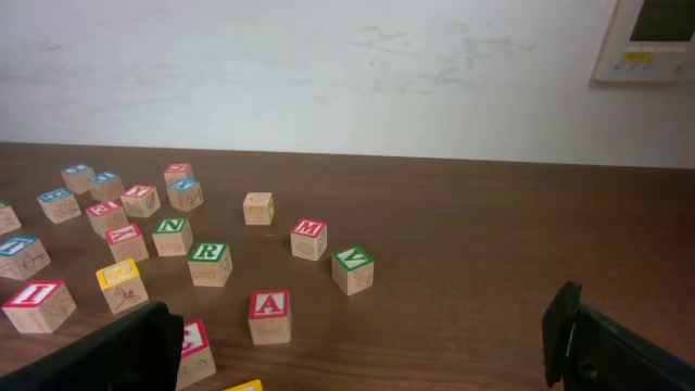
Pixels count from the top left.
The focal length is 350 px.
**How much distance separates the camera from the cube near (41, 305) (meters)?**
0.282 m

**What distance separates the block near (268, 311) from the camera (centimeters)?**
27.7 cm

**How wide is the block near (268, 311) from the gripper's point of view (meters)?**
0.032 m

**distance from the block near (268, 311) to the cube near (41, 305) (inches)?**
7.3 in

